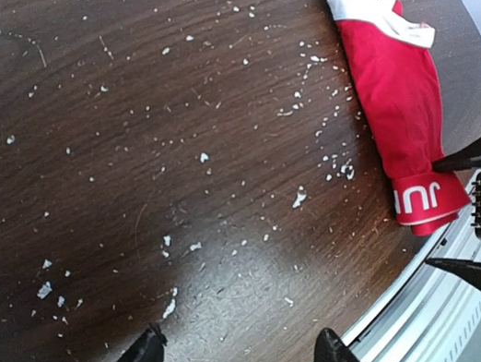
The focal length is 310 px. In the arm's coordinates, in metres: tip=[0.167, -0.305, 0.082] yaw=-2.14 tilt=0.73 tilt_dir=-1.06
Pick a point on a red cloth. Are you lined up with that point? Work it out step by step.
Red cloth: at (391, 64)
Going straight down, the gripper lands at: (189, 304)
Error right in the picture: about 0.153 m
Error up in the picture: about 0.174 m
Picture right, in the arm's axes = (cos(yaw), sin(yaw)) = (cos(-2.14), sin(-2.14)) = (-0.539, -0.842)
Picture up, in the arm's axes = (-sin(yaw), cos(yaw)) = (0.842, -0.539)
Move = error right * picture right + error up * picture up = 0.153 * (-0.539, -0.842) + 0.174 * (0.842, -0.539) = (0.064, -0.223) m
New position = tip + move = (0.167, -0.305) + (0.064, -0.223) = (0.231, -0.528) m
Distance to move = sqrt(0.064^2 + (-0.223)^2) = 0.232 m
Lined up (within 0.02 m)? 0.232 >= 0.02, so no
